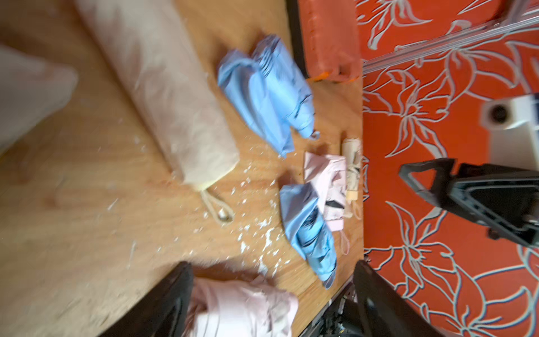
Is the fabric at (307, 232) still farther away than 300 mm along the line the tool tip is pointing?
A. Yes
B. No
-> B
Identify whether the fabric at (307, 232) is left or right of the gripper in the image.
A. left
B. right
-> B
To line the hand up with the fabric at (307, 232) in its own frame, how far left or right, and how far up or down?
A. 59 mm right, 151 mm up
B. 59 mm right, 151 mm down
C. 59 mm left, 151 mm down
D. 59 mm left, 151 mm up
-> B
